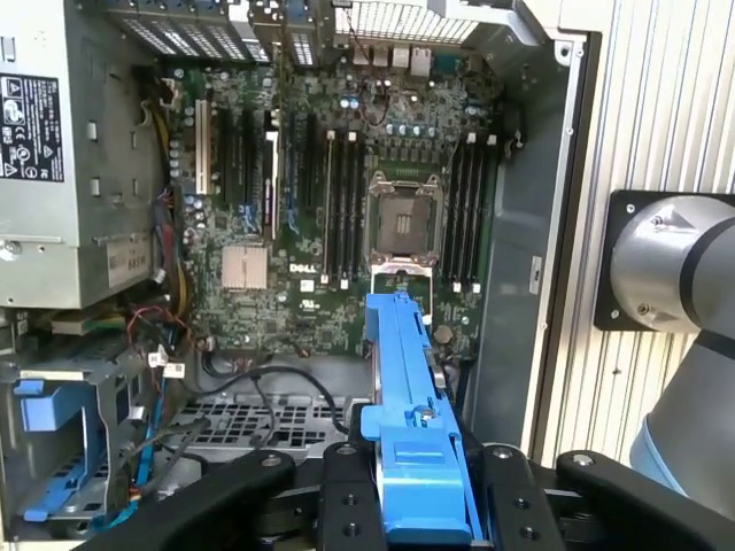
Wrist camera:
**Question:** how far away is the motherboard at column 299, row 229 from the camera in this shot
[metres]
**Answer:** 0.464 meters

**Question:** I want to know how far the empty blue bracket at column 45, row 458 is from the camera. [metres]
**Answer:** 0.392 meters

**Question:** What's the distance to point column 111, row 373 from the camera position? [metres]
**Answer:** 0.361 meters

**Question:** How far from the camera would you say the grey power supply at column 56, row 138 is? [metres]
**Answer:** 0.294 meters

